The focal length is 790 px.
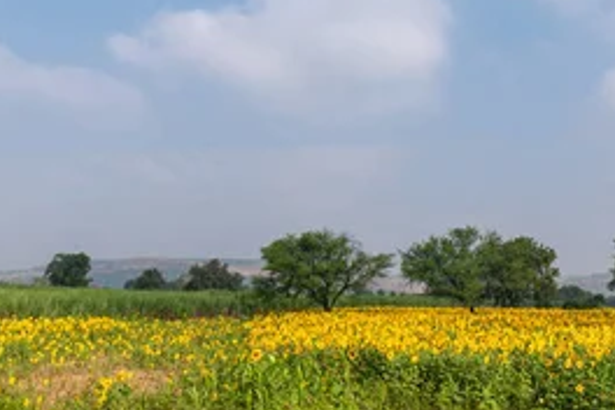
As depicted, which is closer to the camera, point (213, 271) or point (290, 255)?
point (290, 255)

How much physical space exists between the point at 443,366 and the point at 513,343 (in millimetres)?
2355

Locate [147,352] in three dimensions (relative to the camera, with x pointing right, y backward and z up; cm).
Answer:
(-279, -1509, -260)

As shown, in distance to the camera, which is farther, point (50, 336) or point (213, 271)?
point (213, 271)

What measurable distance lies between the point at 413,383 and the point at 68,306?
2153cm

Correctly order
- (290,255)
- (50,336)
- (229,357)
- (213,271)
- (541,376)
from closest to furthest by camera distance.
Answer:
1. (541,376)
2. (229,357)
3. (50,336)
4. (290,255)
5. (213,271)

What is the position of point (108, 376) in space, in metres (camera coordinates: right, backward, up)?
(-3.00, -13.07, -2.58)

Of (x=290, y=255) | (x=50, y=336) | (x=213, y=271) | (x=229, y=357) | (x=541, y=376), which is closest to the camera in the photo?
(x=541, y=376)

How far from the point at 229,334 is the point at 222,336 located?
543 mm

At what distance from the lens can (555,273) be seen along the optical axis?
46885 millimetres

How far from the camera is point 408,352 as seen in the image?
12380mm

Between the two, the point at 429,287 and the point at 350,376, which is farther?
the point at 429,287

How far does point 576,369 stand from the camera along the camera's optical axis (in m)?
10.6

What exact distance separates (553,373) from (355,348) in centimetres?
354

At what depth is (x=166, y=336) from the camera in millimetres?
17695

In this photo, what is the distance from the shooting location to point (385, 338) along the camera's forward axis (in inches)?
560

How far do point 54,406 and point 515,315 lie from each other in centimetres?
1705

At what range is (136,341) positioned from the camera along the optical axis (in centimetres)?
1687

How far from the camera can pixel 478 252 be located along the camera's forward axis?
37770 millimetres

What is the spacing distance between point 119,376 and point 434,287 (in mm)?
24547

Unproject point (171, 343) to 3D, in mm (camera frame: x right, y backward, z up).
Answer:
(-2579, -16313, -2645)

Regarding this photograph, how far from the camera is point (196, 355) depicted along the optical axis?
47.2 ft

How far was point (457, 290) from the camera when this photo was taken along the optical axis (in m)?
34.5
